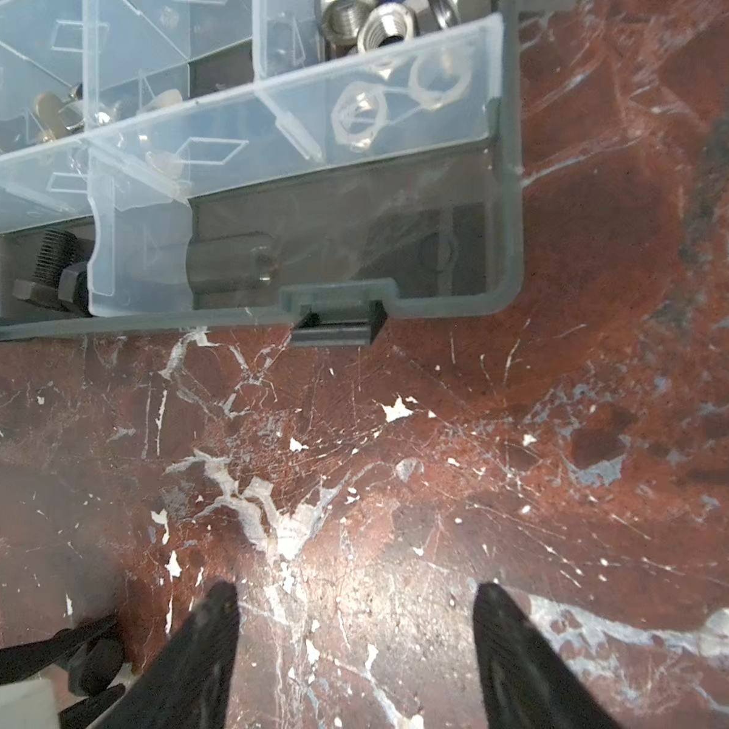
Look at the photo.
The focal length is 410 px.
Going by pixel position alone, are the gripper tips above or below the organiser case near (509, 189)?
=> Below.
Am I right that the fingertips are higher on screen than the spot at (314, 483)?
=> No.
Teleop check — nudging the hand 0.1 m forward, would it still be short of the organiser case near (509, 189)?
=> No.
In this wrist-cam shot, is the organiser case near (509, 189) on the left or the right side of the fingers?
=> Right.
